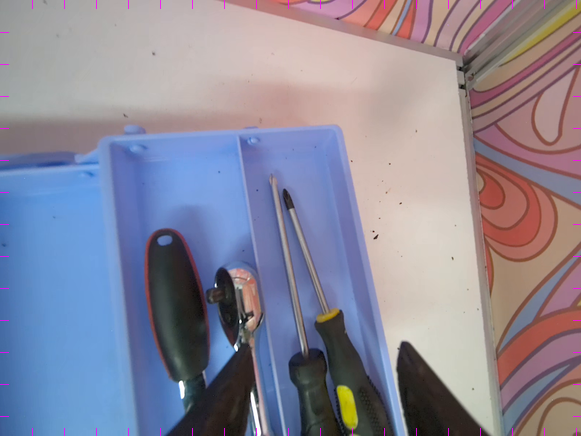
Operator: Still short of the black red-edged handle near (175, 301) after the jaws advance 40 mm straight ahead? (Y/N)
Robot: N.
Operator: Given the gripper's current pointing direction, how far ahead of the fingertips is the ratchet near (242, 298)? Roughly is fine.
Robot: Approximately 28 mm.
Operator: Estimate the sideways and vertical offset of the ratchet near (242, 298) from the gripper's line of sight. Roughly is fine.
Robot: 37 mm left, then 1 mm up.
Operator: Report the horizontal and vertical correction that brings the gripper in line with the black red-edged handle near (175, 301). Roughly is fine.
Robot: 66 mm left, then 4 mm up.
